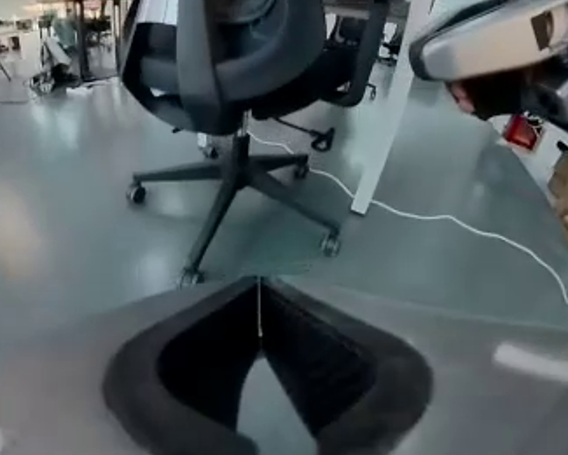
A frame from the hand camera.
1. Find the depth of the point at 65,125. Answer in mm. A rough figure will do. Tell me briefly.
Maybe 1048 millimeters.
2. How far apart, point to point, are the point at 173,249 and the point at 70,282? Answer in mm. A rough figure will do. Tell me briefly.
Estimated: 269 millimeters.
3. What's the distance from my viewpoint to the point at 35,72? Answer in mm. A rough figure will do. Tell me briefly.
Approximately 1686 millimeters.
4. Let me check the distance from the point at 123,254 to the point at 219,16. Answer in mm. A rough figure will do. Tell me briefly.
Around 603 millimeters, point to point.
